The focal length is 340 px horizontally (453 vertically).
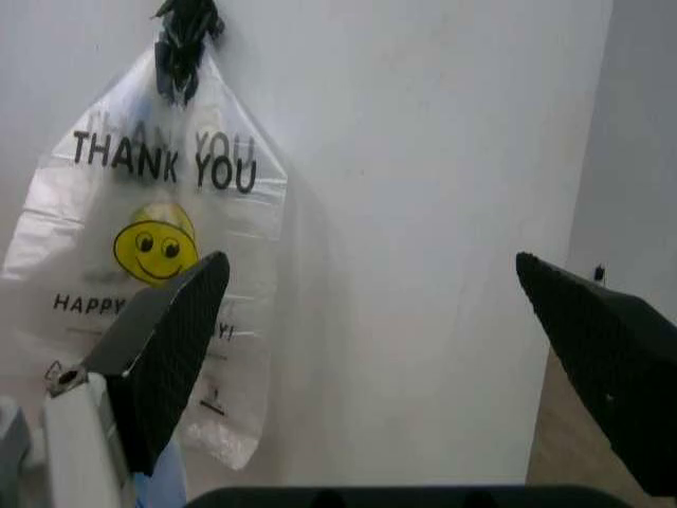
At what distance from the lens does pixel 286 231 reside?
0.442 meters

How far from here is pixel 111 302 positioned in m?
0.428

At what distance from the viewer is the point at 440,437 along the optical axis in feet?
1.461

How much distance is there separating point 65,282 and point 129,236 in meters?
0.097

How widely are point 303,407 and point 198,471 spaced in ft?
0.523

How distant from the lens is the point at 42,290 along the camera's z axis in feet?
1.418

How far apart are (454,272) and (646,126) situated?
0.830 ft

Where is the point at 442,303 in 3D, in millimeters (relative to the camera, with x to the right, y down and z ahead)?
(137, 43, 434)

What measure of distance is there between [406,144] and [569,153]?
195mm

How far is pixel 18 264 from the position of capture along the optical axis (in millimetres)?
441

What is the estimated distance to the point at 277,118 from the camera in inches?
17.17

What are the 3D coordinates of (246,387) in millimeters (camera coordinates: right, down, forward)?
(-105, 117, 414)

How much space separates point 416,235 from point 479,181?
0.091 meters

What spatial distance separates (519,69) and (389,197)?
192 millimetres

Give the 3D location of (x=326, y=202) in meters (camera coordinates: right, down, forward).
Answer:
(-0.010, -0.052, 0.438)

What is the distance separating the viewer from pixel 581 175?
409 mm

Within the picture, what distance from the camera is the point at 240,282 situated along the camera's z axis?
40.8 centimetres

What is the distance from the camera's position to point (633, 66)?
39.3cm
